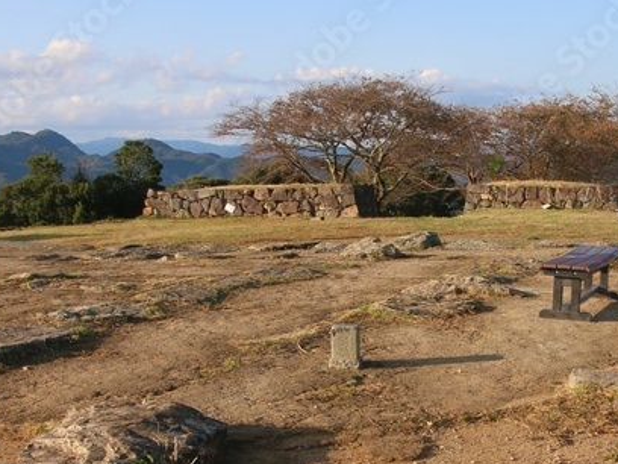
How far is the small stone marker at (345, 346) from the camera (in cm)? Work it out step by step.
Edge pixels: (345, 323), (345, 370)
True size across the line of sight ≈ 32.8 cm
Apparent size = 370 − 323 = 47 px
Focal length ≈ 960 px
Distance from the camera = focal length × true size ÷ apparent size = 960 × 32.8 ÷ 47 = 670.0 cm
